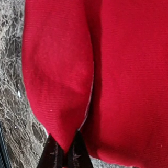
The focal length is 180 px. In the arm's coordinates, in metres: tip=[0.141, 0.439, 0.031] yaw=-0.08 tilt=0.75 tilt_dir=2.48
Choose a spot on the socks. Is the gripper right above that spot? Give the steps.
Socks: at (163, 73)
Going straight down, the gripper lands at: (76, 134)
Error right in the image ≈ 0.037 m
Error up in the image ≈ 0.036 m
Image right, in the arm's axes = (cos(yaw), sin(yaw)) = (cos(-0.08), sin(-0.08)) = (0.997, -0.080)
Image up, in the arm's axes = (-sin(yaw), cos(yaw)) = (0.080, 0.997)
Move = error right · image right + error up · image up = 0.037 · (0.997, -0.080) + 0.036 · (0.080, 0.997) = (0.040, 0.033) m
Target = tip + move = (0.141, 0.439) + (0.040, 0.033) = (0.181, 0.472) m
Length of the move = √(0.040² + 0.033²) = 0.052 m
Lined up (within 0.02 m)? 0.052 ≥ 0.02, so no
